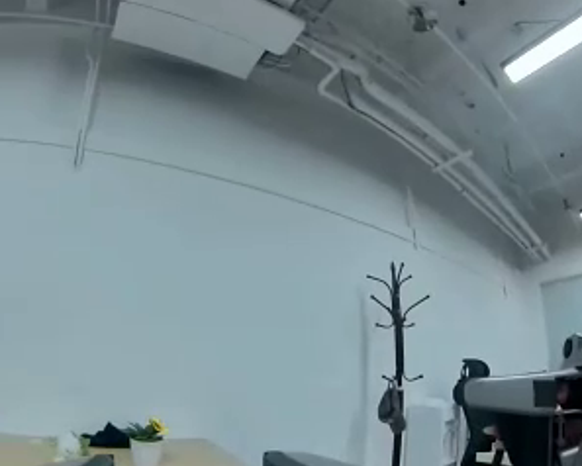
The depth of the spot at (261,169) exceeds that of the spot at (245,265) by 0.34 meters.
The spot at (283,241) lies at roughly 1.78 meters from the camera.
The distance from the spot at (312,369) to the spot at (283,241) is 0.75 meters.
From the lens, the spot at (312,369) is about 1.58 meters away.
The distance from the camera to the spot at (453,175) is 2.80 meters.
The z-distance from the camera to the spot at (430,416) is 1.79 meters.
